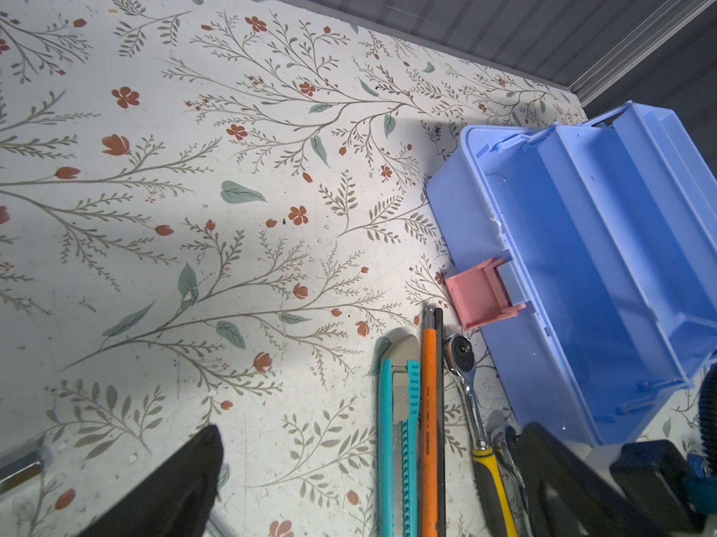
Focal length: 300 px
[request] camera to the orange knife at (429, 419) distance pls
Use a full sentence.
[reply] As far as I can tell, the orange knife at (429, 419) is 22.5 cm from the camera.
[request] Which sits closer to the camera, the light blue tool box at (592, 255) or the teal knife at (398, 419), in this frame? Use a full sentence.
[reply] The nearer to the camera, of the light blue tool box at (592, 255) and the teal knife at (398, 419), is the teal knife.
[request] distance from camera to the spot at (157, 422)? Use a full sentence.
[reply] The camera's distance to the spot at (157, 422) comes out to 17.4 cm.
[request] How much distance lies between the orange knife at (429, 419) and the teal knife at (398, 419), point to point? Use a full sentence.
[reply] Between the orange knife at (429, 419) and the teal knife at (398, 419), the distance is 2.8 cm.
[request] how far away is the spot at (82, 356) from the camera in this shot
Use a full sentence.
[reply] The spot at (82, 356) has a depth from the camera of 17.0 cm.
